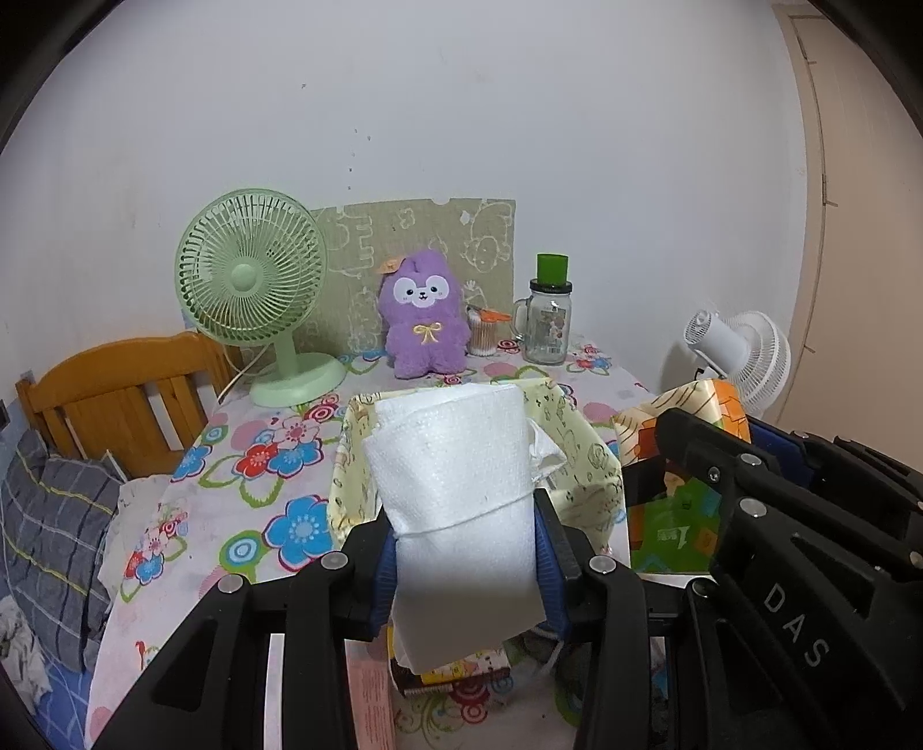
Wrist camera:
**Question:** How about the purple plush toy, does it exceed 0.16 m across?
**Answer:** No.

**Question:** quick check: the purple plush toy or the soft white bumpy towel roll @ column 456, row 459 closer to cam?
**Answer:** soft white bumpy towel roll

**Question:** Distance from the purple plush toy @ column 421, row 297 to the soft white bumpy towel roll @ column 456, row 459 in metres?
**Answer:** 0.496

